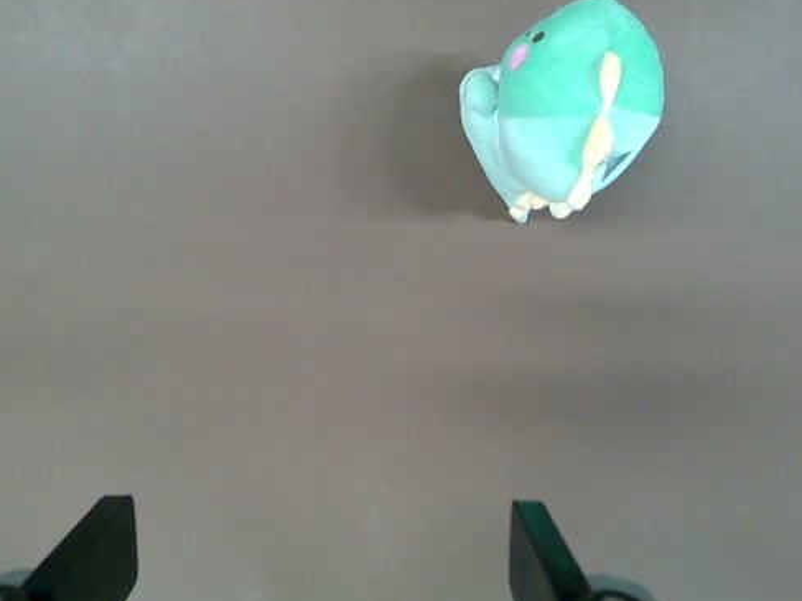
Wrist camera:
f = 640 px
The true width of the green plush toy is 4.2 in.
